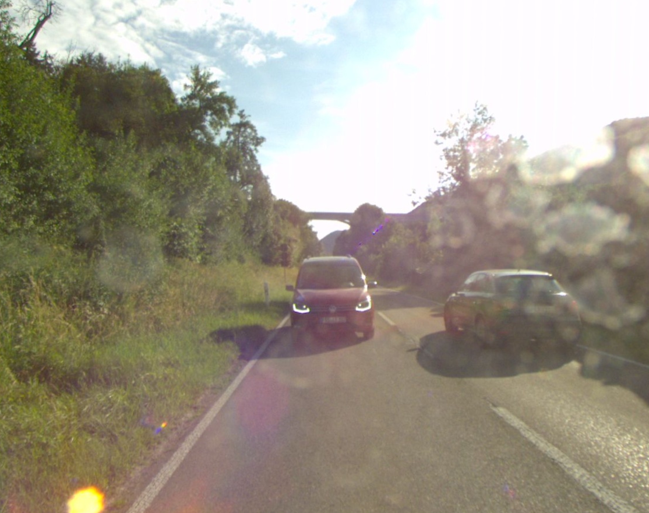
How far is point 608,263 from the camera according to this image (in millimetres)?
15836

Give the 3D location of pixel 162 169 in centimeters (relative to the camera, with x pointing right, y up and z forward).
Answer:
(-633, 339, 2099)

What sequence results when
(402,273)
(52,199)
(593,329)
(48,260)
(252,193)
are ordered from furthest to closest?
(402,273)
(252,193)
(52,199)
(48,260)
(593,329)

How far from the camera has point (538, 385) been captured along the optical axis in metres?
7.13

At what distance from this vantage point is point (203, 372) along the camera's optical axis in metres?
7.72

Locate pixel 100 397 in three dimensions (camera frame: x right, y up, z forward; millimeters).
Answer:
(-2639, -1674, 6243)

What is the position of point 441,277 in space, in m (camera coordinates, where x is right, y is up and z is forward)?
(9.04, -1.69, 40.51)

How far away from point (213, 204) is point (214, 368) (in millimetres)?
19732

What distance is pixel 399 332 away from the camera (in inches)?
509

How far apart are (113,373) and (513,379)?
17.9ft

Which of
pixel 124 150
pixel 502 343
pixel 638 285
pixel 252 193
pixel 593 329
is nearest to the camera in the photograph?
pixel 593 329

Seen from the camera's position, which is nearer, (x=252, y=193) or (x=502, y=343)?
(x=502, y=343)

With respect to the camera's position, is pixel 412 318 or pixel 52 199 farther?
pixel 412 318

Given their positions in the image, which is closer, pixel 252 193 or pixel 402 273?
pixel 252 193

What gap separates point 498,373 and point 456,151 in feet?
104

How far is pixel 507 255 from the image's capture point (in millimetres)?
23797

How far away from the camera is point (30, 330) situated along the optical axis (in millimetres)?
7101

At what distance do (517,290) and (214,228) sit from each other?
67.0ft

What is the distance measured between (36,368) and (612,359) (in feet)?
24.8

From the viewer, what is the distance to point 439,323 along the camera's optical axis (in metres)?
14.9

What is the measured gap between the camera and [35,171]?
1146 centimetres

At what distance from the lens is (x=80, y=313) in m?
8.20

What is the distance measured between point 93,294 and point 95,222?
15.6 feet
